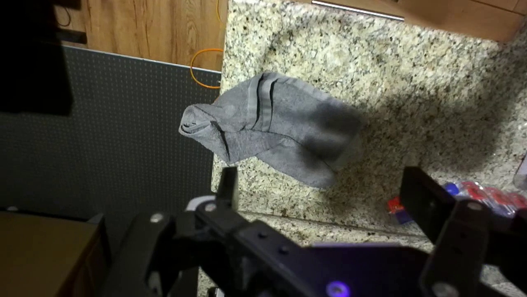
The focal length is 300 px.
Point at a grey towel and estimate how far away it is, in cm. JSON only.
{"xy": [275, 121], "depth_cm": 66.4}
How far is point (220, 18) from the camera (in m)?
1.409
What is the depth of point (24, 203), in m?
1.991
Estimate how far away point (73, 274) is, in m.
1.682
